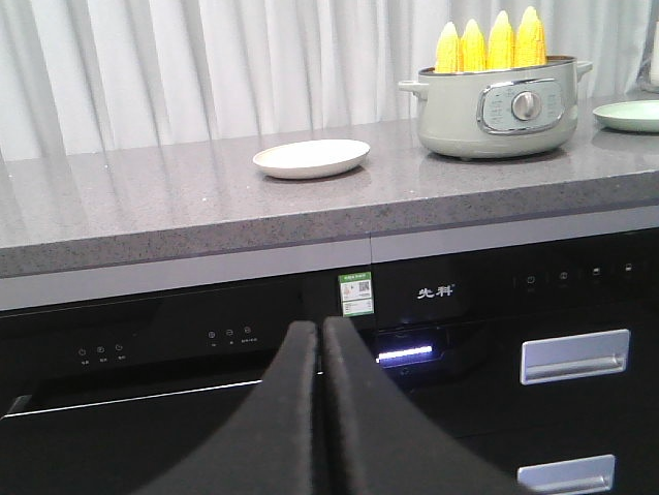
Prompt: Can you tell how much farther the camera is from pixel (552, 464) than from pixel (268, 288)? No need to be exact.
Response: roughly 7 inches

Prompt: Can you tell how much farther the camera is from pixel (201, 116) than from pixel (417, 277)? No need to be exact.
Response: roughly 20 inches

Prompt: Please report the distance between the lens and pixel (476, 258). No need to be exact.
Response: roughly 28 inches

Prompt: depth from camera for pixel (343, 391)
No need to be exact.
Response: roughly 3 inches

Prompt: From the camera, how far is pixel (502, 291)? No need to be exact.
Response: roughly 29 inches

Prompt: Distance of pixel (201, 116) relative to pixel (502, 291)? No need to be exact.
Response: roughly 32 inches

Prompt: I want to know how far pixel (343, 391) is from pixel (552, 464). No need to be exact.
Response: roughly 36 inches

